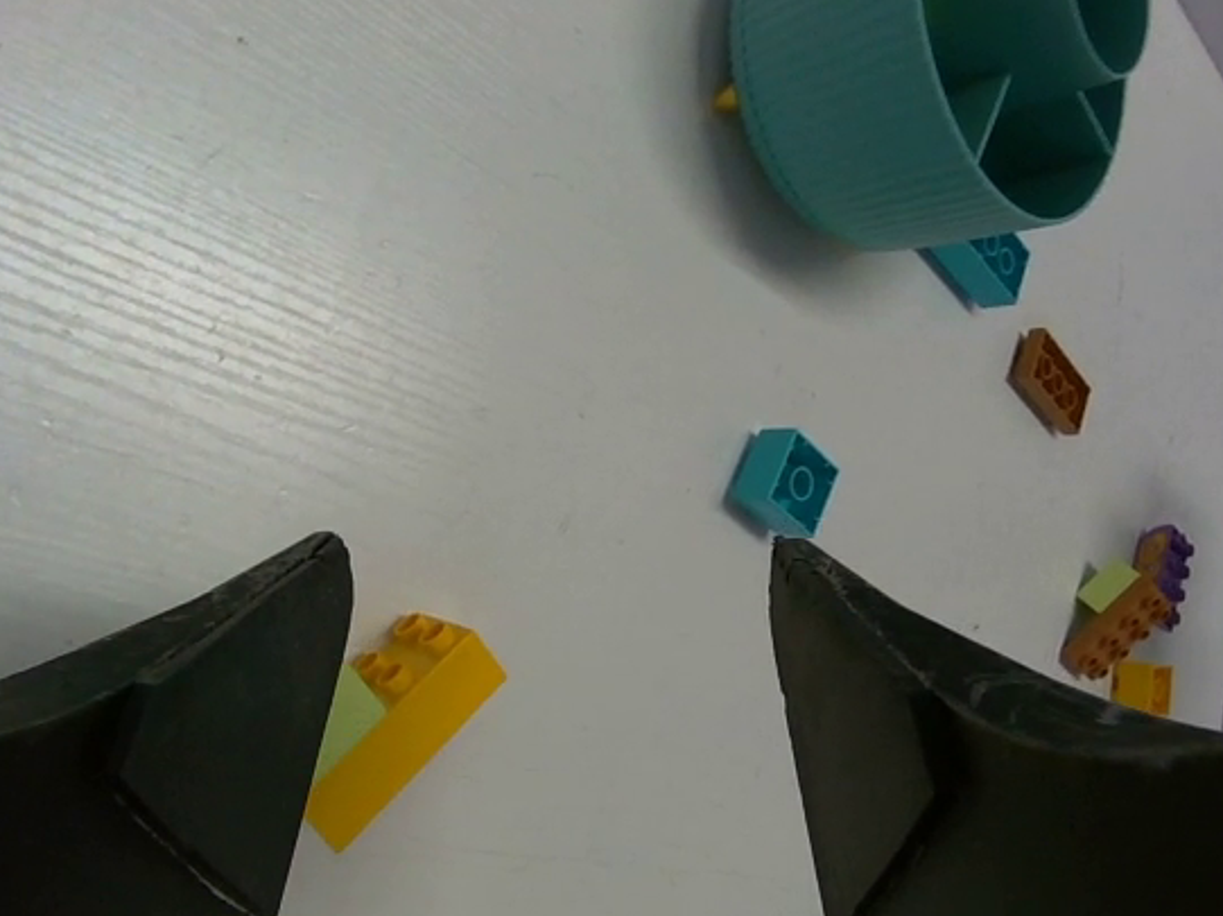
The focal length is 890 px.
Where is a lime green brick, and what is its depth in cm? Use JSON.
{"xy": [1115, 577], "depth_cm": 52.1}
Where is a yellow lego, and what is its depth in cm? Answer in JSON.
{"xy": [432, 675], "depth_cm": 24.1}
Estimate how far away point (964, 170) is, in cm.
28.5
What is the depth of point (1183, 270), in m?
0.624
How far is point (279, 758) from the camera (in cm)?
11.7
